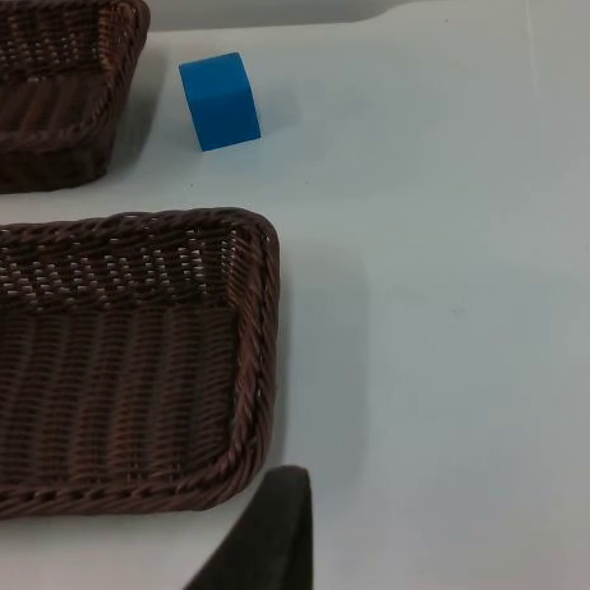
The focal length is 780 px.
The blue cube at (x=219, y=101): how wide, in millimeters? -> 49
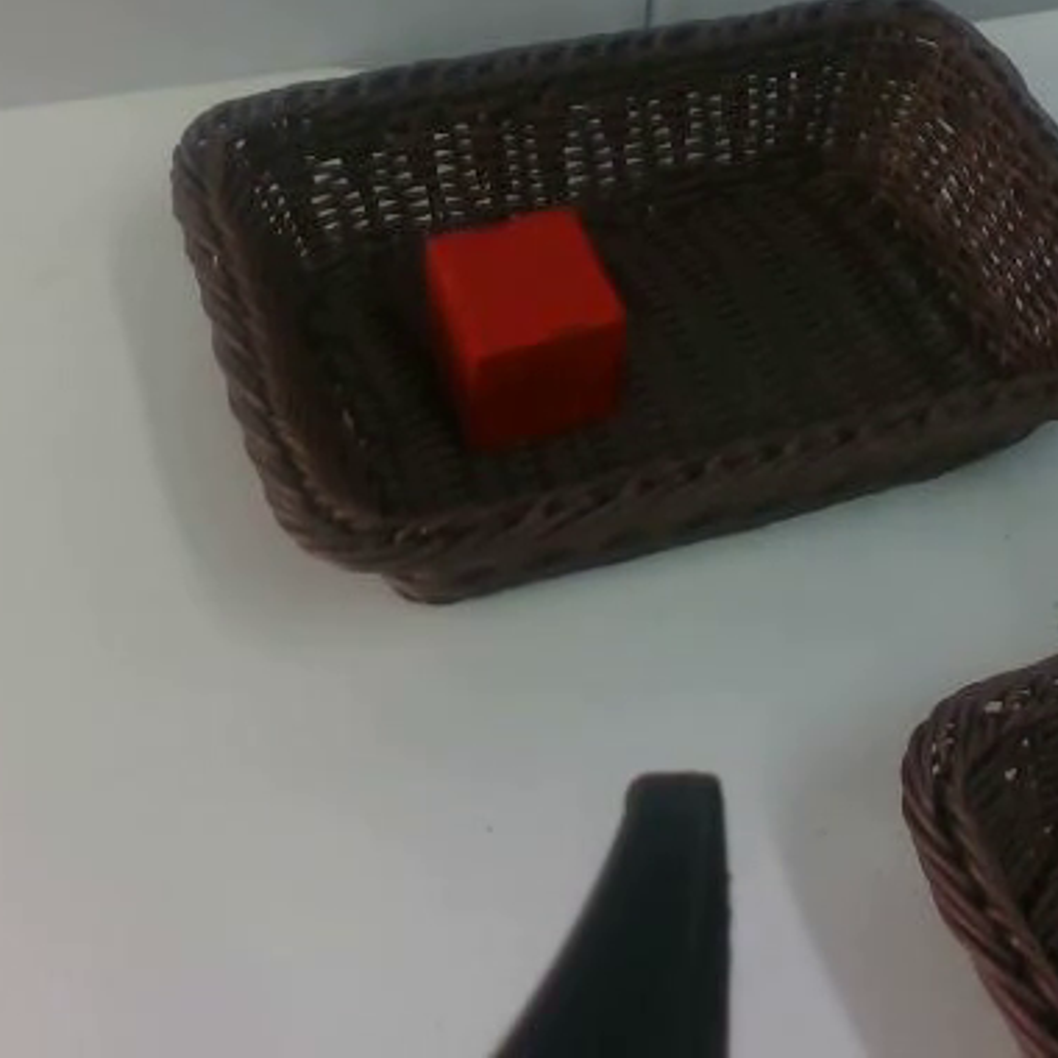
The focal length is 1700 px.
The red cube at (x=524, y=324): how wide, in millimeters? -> 56
